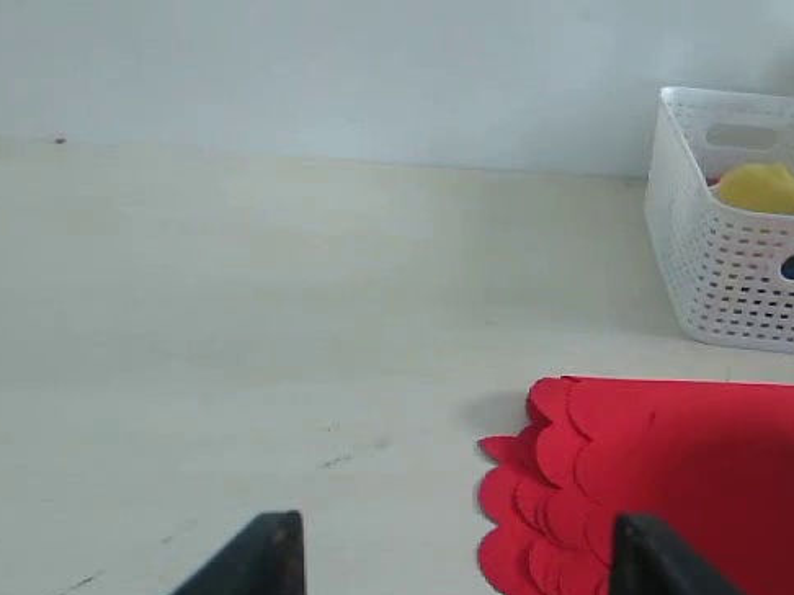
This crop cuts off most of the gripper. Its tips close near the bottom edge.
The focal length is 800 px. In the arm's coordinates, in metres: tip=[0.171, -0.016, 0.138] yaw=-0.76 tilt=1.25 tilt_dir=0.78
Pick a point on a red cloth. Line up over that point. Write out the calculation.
Red cloth: pixel (740, 465)
Going straight down, the gripper lands: below the picture
Offset right in the picture: about 0.151 m
Offset up in the picture: about 0.196 m
Picture right, in the arm's axes = (cos(yaw), sin(yaw)) = (cos(-0.76), sin(-0.76)) = (0.725, -0.689)
Picture up, in the arm's axes = (-sin(yaw), cos(yaw)) = (0.689, 0.725)
Move = offset right * picture right + offset up * picture up = 0.151 * (0.725, -0.689) + 0.196 * (0.689, 0.725) = (0.245, 0.038) m
New position = tip + move = (0.171, -0.016) + (0.245, 0.038) = (0.416, 0.022) m
Distance to move = sqrt(0.245^2 + 0.038^2) = 0.248 m
Already lined up (within 0.02 m)? 0.248 >= 0.02, so no
